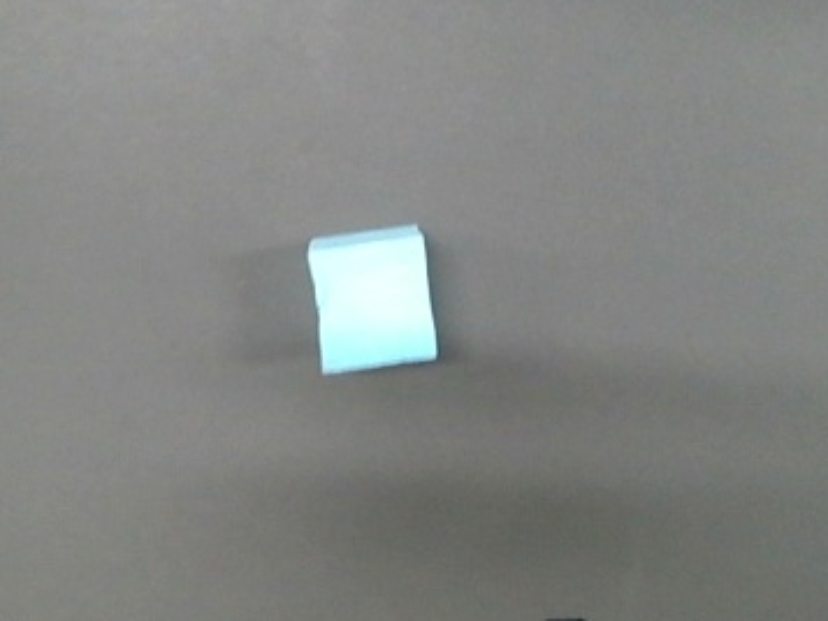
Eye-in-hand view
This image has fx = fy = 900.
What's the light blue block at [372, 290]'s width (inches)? About 2.2 inches
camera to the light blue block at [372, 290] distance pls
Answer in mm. About 451 millimeters
